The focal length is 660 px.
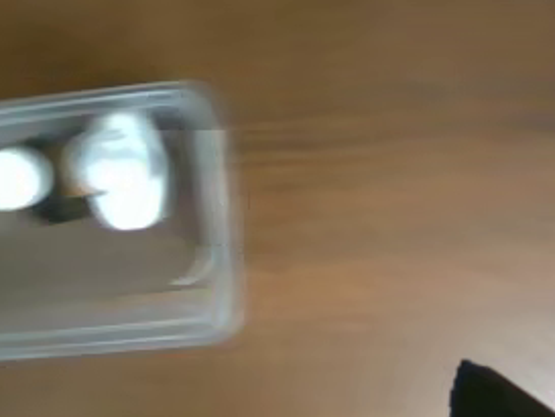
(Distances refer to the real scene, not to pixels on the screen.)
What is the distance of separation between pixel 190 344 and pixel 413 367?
0.454ft

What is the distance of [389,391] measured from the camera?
1.437 ft

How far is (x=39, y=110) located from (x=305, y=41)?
17.9 centimetres

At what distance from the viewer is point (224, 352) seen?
43.3cm

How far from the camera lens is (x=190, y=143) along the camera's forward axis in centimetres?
42.4

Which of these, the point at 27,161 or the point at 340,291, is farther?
the point at 340,291

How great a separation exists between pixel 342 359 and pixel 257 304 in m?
0.06

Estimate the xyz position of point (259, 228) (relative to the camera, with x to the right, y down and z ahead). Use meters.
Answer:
(-0.013, 0.013, 0.429)

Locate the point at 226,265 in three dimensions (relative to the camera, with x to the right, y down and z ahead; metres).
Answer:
(-0.034, 0.036, 0.430)

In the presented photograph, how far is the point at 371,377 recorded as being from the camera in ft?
1.43

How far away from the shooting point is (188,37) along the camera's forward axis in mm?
421

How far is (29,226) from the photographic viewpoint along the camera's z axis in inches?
16.65

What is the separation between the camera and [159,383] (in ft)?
1.42

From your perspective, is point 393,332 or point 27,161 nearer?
point 27,161

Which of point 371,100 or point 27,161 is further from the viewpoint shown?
point 371,100

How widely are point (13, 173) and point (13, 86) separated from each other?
0.375 ft

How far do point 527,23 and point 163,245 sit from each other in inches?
10.25

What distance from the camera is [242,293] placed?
0.43m

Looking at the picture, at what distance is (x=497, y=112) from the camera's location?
0.43m

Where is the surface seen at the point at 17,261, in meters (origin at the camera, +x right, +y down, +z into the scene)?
(-0.175, 0.037, 0.425)

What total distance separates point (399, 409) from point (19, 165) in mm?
276
